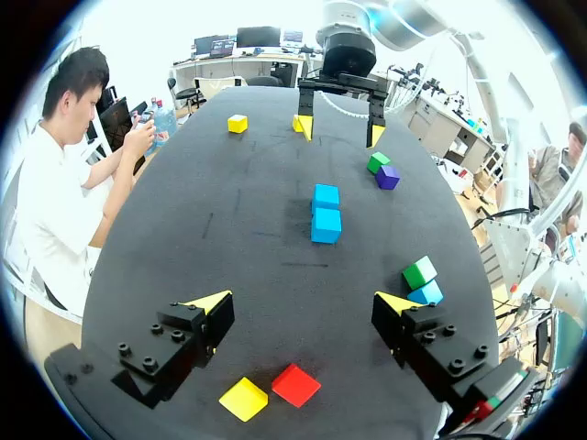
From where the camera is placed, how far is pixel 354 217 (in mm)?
271

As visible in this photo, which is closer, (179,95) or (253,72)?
(179,95)

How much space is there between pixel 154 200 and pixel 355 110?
60.4 centimetres

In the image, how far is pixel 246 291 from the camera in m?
0.191

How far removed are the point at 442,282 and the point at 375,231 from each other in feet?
0.452

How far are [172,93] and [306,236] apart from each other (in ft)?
8.401

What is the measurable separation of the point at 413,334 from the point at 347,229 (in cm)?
20.2

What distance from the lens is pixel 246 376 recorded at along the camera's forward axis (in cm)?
13.9

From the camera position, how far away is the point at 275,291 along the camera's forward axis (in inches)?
7.74

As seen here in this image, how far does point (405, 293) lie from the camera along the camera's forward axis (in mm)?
212

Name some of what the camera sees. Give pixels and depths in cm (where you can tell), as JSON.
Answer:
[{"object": "yellow cube", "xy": [245, 399]}, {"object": "red cube", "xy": [295, 386], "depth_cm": 11.9}]

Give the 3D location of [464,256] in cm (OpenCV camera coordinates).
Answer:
(30.0, 5.9, 26.1)

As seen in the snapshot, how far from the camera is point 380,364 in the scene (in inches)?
6.25

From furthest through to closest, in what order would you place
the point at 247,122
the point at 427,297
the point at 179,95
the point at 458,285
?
the point at 179,95
the point at 247,122
the point at 458,285
the point at 427,297

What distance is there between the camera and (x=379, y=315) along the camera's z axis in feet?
0.308

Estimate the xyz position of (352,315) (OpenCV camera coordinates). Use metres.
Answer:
(0.055, 0.101, 0.191)

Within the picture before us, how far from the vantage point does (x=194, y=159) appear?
29.9 cm

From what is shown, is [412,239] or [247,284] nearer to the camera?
[247,284]
